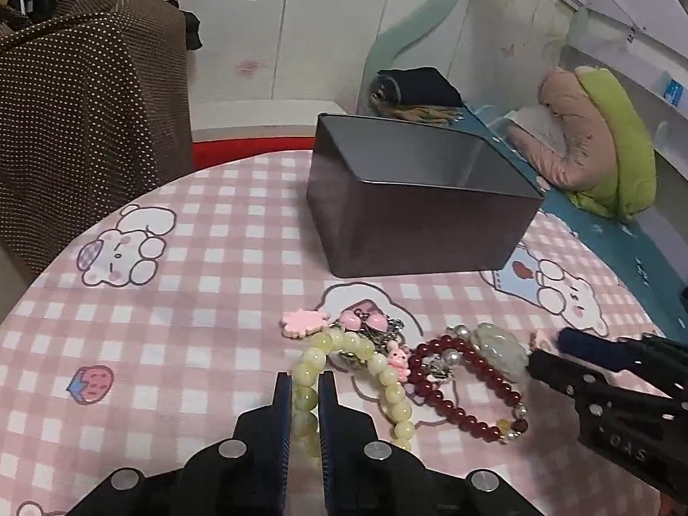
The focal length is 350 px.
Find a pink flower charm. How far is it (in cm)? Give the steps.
Pixel: (303, 322)
Endpoints: (282, 328), (328, 318)
Apparent span = √((328 − 282)² + (328 − 318)²) = 47 px
True span ≈ 2.6 cm
Depth = focal length × true span / apparent span = 350 × 2.6 / 47 = 19.4 cm
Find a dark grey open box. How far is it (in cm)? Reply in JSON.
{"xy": [419, 211], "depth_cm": 18.2}
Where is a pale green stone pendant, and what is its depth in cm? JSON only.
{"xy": [501, 347], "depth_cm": 18.6}
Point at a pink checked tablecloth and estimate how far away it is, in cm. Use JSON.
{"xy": [204, 312], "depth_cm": 18.6}
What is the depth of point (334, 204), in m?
0.19
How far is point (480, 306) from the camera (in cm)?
21.5
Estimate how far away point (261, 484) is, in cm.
6.6
